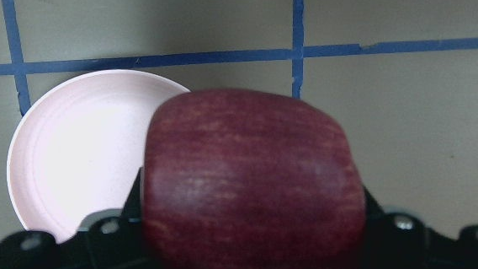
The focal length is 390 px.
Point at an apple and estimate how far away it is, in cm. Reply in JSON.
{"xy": [254, 206], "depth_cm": 11.5}
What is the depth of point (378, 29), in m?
0.347
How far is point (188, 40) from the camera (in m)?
0.342
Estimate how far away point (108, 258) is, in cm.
9.5
